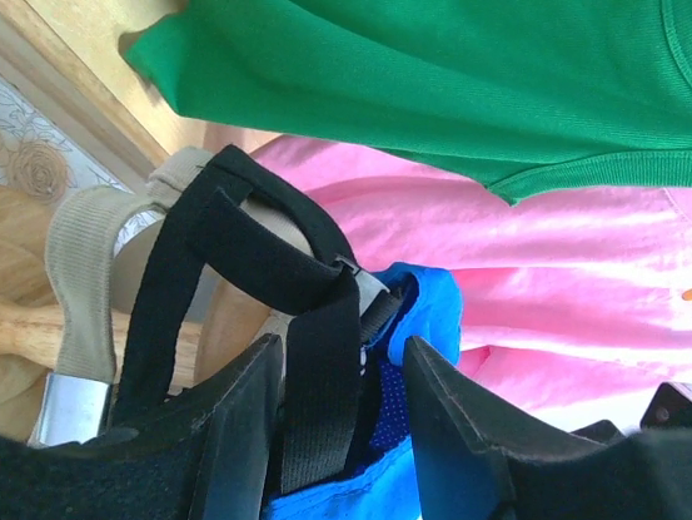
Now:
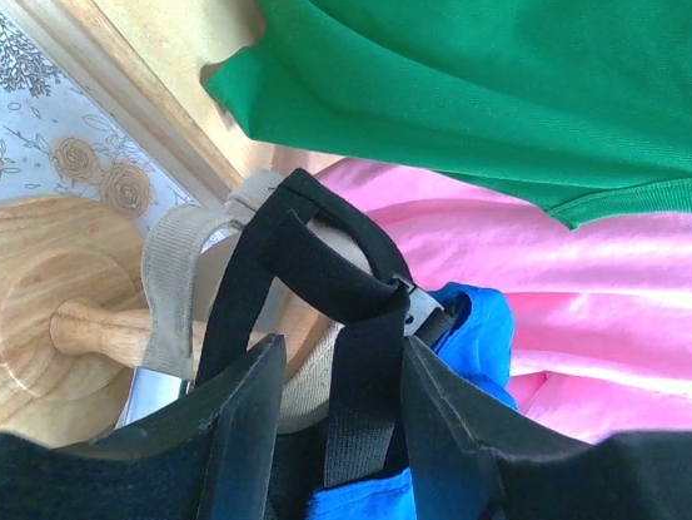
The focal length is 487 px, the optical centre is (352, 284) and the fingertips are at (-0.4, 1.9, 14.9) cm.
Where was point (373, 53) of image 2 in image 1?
[307, 22]
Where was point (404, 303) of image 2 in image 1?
[354, 288]
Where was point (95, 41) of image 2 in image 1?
out of view
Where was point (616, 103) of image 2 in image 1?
[552, 77]
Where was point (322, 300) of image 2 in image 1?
[260, 287]
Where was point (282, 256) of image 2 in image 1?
[212, 240]
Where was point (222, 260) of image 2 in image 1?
[144, 247]
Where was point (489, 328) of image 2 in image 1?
[439, 309]
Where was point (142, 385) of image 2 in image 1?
[58, 391]
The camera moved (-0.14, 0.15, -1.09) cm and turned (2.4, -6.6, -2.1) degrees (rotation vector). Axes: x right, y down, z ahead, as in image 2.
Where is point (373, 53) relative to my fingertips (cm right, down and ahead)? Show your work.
Same point in image 1: (307, 22)
Lens distortion: small
Without the rotation = (307, 22) rotated by (-2.4, 6.6, 2.1) degrees = (373, 48)
Shift in y = 48 − 53 = -5 px, too small to triangulate
Depth by eye ≈ 34.0 cm
Right of the camera ≈ 1.5 cm
Down from the camera ≈ -16.3 cm
From the fingertips = (right, down, depth) − fingertips = (1.5, -16.3, 34.0) − (-0.4, 1.9, 14.9) = (1.9, -18.2, 19.1) cm
Between the fingers? no
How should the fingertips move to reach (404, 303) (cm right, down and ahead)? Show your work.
Same point in image 1: (354, 288)
Lens distortion: small
Without the rotation = (354, 288) rotated by (-2.4, 6.6, 2.1) degrees = (410, 310)
Shift in y = 310 − 303 = 7 px, too small to triangulate
Depth by eye ≈ 14.4 cm
Right of the camera = (x − centre x) × depth ÷ focal length = (404 − 352) × 14.4 ÷ 487 = 1.5 cm
Down from the camera = (y − centre y) × depth ÷ focal length = (303 − 284) × 14.4 ÷ 487 = 0.6 cm
From the fingertips = (right, down, depth) − fingertips = (1.5, 0.6, 14.4) − (-0.4, 1.9, 14.9) = (1.9, -1.3, -0.5) cm
Between the fingers? maybe
